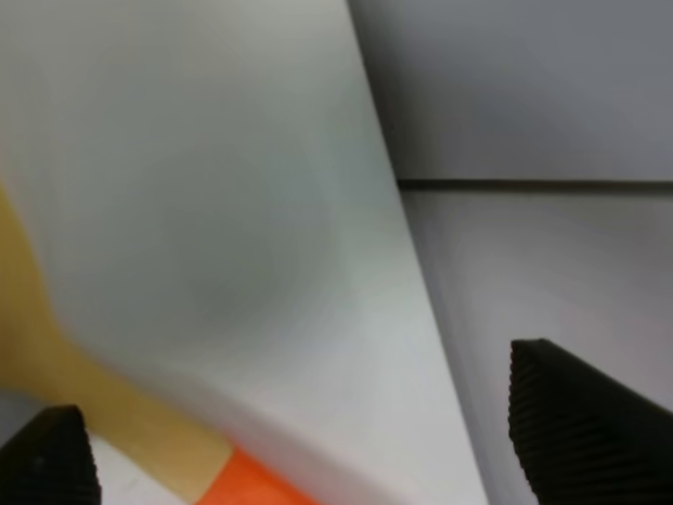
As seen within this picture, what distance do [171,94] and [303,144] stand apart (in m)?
0.04

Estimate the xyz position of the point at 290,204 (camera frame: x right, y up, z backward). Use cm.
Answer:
(-1.2, 1.3, -17.3)

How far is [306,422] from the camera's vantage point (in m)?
0.19

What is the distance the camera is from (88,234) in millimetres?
145

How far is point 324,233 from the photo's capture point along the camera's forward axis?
181mm

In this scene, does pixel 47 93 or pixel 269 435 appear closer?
pixel 47 93

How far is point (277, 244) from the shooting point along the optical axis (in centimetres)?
17.3

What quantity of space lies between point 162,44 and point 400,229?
3.36 inches

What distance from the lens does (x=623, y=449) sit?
89 mm

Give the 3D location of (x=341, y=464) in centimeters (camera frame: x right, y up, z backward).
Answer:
(0.2, -6.6, -20.3)

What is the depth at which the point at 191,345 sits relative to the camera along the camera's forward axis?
0.544ft

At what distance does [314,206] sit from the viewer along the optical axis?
0.18 m

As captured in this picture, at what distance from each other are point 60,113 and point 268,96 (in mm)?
49

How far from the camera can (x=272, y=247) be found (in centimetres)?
17.2

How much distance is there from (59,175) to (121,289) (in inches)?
1.16

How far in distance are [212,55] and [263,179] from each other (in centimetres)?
3.2

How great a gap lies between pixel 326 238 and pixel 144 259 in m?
0.05

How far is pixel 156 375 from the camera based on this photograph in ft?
0.53

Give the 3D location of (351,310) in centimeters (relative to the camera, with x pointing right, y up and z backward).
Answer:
(0.4, -1.7, -19.2)
